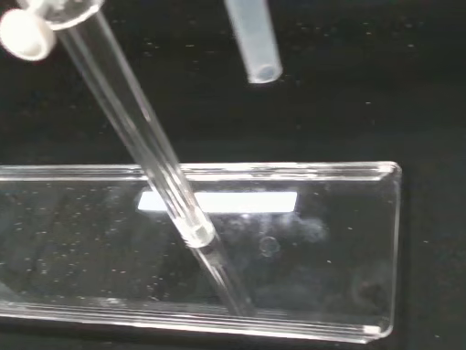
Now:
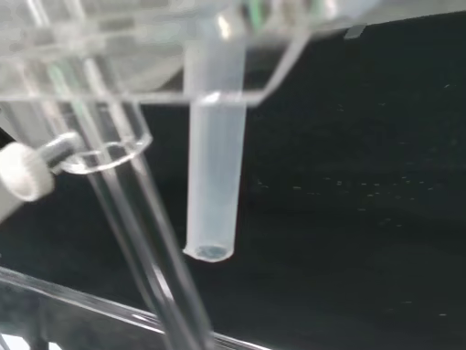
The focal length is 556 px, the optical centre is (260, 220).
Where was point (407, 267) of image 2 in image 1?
[304, 128]
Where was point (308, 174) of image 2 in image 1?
[196, 27]
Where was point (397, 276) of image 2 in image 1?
[294, 139]
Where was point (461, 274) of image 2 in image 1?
[354, 131]
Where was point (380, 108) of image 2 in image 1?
out of view
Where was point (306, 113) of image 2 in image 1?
out of view
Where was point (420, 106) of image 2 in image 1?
out of view
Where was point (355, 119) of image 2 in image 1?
out of view
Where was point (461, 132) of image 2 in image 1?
out of view
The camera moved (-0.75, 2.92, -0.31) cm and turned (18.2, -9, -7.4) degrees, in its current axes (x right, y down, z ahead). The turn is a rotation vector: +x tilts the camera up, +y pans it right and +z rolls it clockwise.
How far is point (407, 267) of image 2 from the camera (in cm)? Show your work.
Same point in image 1: (304, 128)
Lens distortion: small
Without the rotation = (304, 128) rotated by (-18.2, 9, 7.4) degrees = (394, 318)
Shift in y = 318 - 267 = 51 px
Pixels from centre = 318 - 220 = 98 px
Depth = (focal length · move down - pixels from centre · move ahead) / shift = (556 · 2.92 - 98 · (-0.31)) / 51 = (1623.52 - (-30.38)) / 51 = 1653.9 / 51 = 32.4 cm
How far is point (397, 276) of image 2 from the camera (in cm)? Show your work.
Same point in image 1: (294, 139)
Lens distortion: small
Without the rotation = (294, 139) rotated by (-18.2, 9, 7.4) degrees = (383, 328)
Shift in y = 328 - 276 = 52 px
Pixels from centre = 328 - 220 = 108 px
Depth = (focal length · move down - pixels from centre · move ahead) / shift = (556 · 2.92 - 108 · (-0.31)) / 52 = (1623.52 - (-33.48)) / 52 = 1657 / 52 = 31.9 cm
